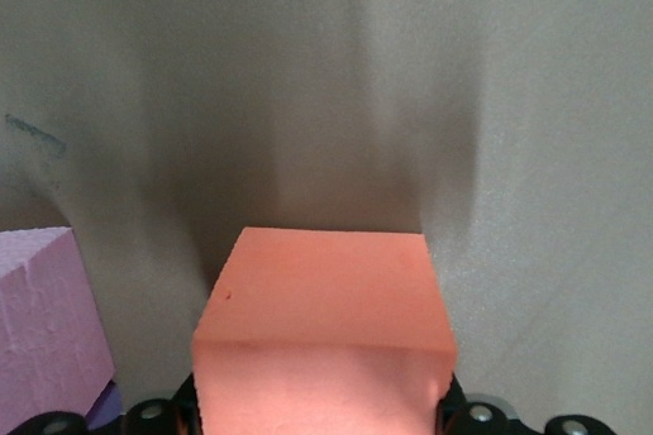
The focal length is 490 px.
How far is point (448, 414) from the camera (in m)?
0.121
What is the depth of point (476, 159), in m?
0.159
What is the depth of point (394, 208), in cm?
16.5
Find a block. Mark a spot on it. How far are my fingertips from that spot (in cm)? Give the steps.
Where the fingertips would meet: at (327, 382), depth ≈ 16.4 cm
Block: at (324, 344), depth ≈ 10.9 cm
Forward = object depth - fingertip depth = 10.9 - 16.4 = -5.5 cm
Right of the fingertips ≈ 0.3 cm
Down from the fingertips ≈ -3.0 cm
Straight-line distance = sqrt(forward^2 + right^2 + down^2) = sqrt((-5.5)^2 + 0.3^2 + (-3.0)^2) = 6.3 cm
